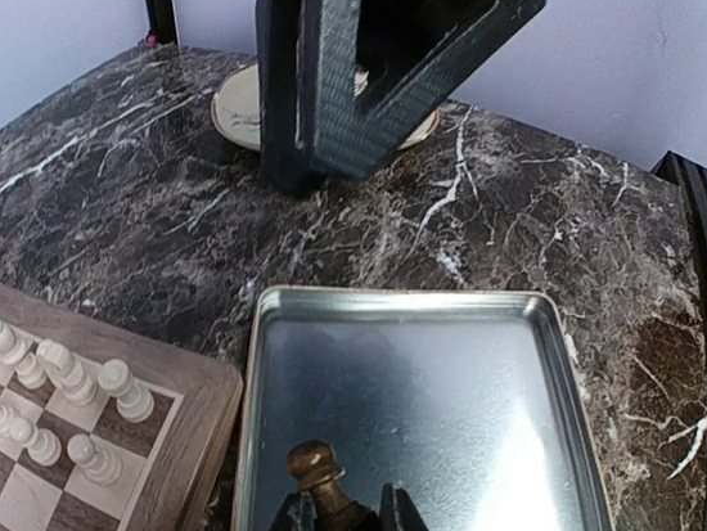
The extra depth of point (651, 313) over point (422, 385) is 0.040 metres.
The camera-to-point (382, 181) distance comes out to 0.324 metres.
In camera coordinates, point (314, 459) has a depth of 0.090 metres.
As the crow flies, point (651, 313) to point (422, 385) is 0.176 metres.
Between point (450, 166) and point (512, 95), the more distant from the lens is point (512, 95).
